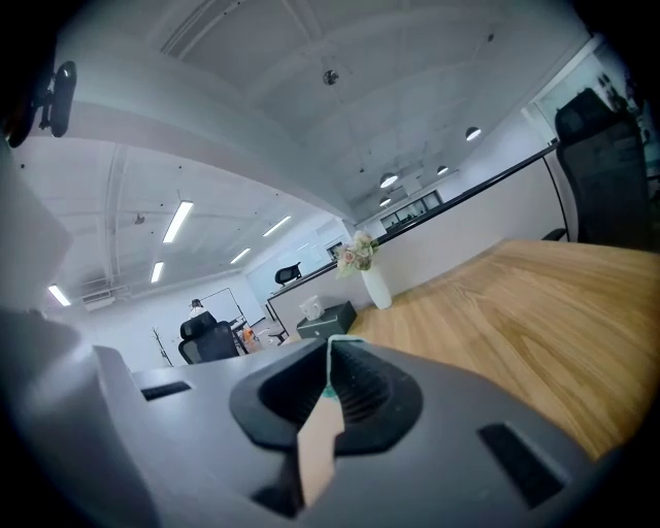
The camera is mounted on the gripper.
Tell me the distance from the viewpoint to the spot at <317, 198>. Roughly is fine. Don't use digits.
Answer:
Nine feet.
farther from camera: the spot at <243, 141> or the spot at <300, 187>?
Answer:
The spot at <300, 187>.
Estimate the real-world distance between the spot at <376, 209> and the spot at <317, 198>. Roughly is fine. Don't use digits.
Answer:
Thirteen feet.
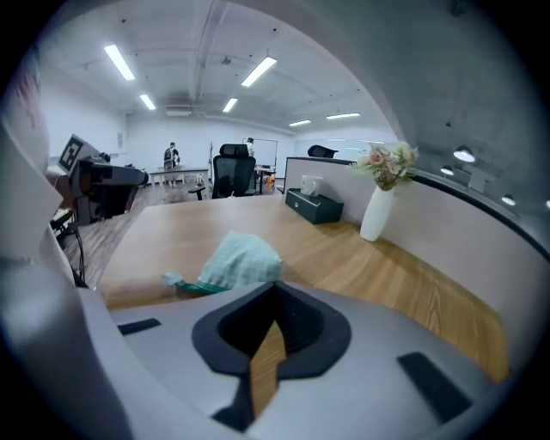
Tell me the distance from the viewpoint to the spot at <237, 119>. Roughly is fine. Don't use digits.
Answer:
Fourteen feet.
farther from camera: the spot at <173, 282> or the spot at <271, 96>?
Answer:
The spot at <271, 96>.
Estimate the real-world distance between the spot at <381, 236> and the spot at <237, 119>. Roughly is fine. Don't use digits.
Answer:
Twenty feet.
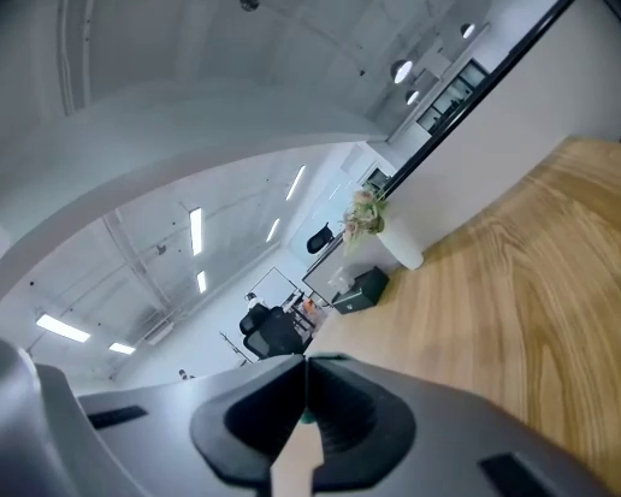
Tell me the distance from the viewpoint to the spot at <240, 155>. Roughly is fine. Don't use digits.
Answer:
Five feet.
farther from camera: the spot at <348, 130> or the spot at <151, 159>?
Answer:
The spot at <348, 130>.
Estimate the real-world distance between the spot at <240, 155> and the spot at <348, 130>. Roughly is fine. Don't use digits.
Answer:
Eight feet.
